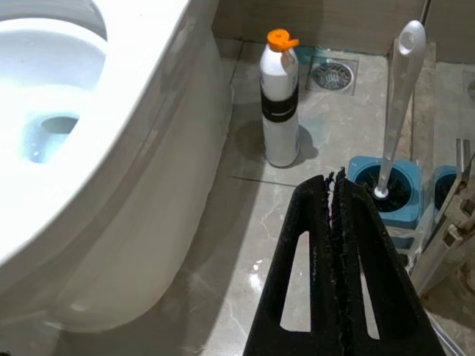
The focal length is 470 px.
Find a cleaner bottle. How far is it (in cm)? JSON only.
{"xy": [280, 97], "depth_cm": 72.1}
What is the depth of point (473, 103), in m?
0.930
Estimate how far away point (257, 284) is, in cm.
77.1
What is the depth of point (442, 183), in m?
0.530
